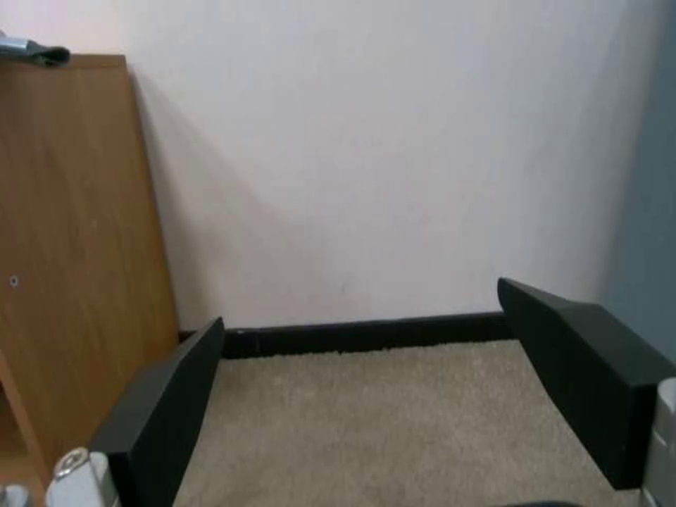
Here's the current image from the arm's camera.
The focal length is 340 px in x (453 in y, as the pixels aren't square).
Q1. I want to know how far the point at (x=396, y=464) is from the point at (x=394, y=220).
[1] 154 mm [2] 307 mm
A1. 2

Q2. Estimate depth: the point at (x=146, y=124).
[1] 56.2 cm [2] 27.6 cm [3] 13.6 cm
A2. 1

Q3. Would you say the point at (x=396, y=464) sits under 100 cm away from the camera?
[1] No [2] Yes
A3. 2

